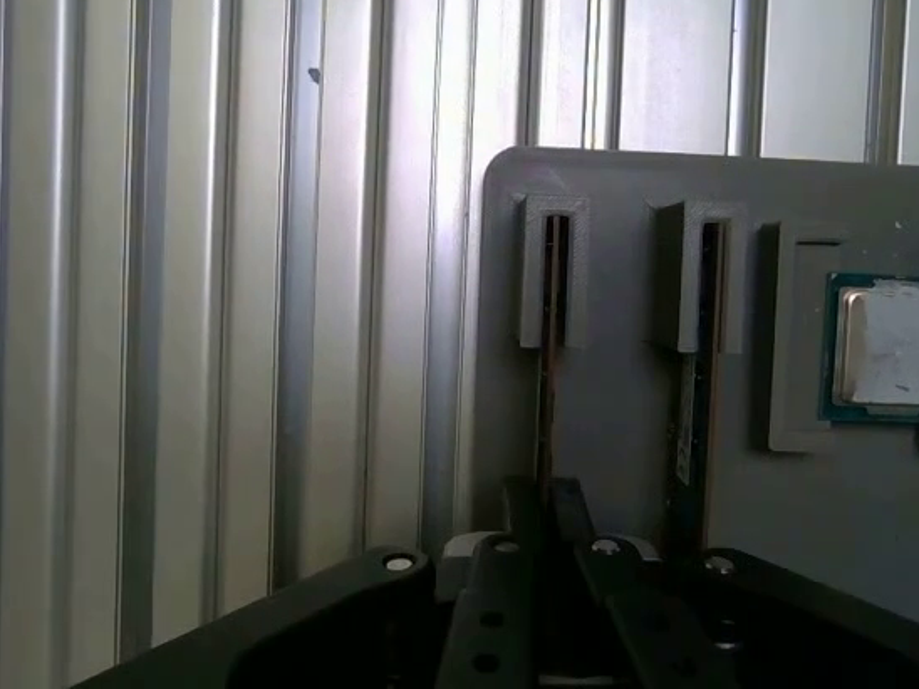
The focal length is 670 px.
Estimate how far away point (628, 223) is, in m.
0.170
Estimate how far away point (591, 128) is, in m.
0.177
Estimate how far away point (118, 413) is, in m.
0.174
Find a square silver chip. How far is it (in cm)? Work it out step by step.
Pixel: (898, 327)
Edges: (893, 410), (902, 283)
Apparent span = √((902 − 893)² + (410 − 283)²) = 127 px
Physical span ≈ 3.2 cm
Distance from the camera = focal length × physical span ÷ apparent span = 670 × 3.2 ÷ 127 = 16.9 cm
